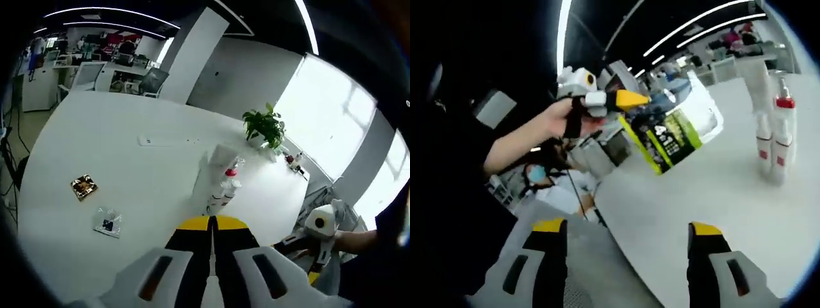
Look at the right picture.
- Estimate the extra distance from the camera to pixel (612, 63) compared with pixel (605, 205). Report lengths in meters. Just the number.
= 3.372
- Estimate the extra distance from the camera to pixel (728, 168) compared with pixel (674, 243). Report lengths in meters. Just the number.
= 0.040
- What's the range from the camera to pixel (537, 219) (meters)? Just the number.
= 0.204
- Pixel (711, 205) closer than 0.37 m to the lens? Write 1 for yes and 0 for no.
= 1
